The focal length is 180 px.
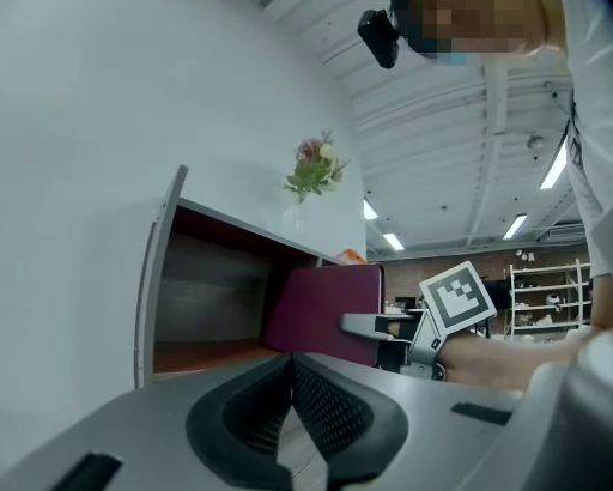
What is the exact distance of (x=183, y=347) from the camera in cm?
23.5

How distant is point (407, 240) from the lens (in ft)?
14.18

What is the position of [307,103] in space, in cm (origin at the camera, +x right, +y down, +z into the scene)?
(1.3, -70.1, 77.7)

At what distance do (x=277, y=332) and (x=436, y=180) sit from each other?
118.97 inches

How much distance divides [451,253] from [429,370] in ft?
17.15

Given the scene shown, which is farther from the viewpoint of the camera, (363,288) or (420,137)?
(420,137)

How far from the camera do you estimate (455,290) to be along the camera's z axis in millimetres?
162

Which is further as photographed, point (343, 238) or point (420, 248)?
point (420, 248)

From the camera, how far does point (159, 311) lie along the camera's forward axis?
0.794 ft

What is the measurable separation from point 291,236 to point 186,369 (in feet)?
1.05

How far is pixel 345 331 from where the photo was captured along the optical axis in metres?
0.23

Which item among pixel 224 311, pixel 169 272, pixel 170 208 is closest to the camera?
pixel 170 208

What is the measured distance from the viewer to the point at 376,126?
1.73 metres

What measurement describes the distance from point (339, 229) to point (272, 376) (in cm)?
75.3

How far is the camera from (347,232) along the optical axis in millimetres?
862

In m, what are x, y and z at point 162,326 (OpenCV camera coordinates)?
(-0.250, 0.138, 0.239)

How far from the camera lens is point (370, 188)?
276.3 cm

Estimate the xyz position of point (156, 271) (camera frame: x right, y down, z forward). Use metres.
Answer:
(-0.165, 0.026, 0.160)

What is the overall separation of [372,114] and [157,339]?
2.24 metres

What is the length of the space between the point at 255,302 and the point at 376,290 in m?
0.28

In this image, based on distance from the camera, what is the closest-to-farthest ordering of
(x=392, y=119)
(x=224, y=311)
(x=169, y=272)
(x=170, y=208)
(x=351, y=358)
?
(x=170, y=208) < (x=351, y=358) < (x=169, y=272) < (x=224, y=311) < (x=392, y=119)

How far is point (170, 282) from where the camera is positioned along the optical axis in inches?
10.52
